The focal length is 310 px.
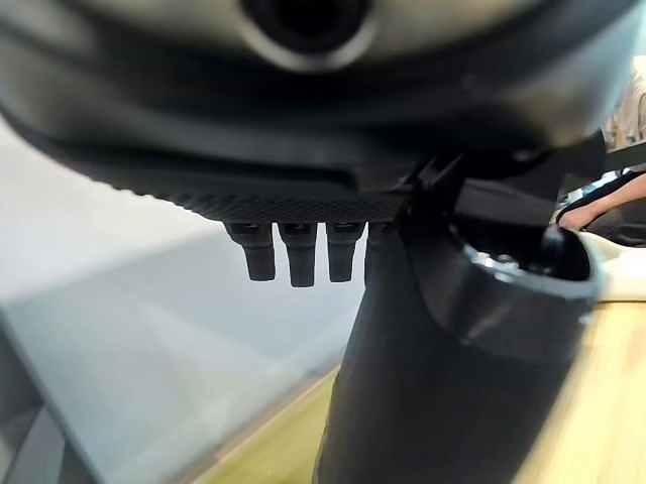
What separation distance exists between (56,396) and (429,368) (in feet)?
0.74

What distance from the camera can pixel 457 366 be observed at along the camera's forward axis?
0.187 feet

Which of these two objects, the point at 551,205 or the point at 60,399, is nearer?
the point at 551,205

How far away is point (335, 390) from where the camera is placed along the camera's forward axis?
0.263 feet

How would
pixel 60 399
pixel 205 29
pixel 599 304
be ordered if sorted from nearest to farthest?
pixel 205 29, pixel 60 399, pixel 599 304

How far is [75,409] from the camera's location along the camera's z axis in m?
0.18

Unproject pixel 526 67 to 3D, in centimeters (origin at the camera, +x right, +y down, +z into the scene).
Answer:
(2.6, -2.6, 4.2)

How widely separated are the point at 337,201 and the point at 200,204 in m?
0.03

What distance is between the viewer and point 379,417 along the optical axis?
6.7cm

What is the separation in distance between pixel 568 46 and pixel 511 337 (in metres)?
0.04

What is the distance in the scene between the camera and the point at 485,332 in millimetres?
54

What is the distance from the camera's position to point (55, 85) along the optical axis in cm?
3.8

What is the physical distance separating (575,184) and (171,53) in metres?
0.07

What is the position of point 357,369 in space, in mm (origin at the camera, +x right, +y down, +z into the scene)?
(5, 27, 71)

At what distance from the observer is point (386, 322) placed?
0.209 feet

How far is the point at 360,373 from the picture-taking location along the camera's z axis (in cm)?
7.0

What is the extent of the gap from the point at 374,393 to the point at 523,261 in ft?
0.14

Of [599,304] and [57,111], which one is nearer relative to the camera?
[57,111]

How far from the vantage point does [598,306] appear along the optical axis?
327mm

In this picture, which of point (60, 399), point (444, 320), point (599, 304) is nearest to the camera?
point (444, 320)

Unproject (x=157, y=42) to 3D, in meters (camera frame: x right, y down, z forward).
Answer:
(-0.021, -0.025, 0.036)

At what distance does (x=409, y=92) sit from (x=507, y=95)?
0.01m
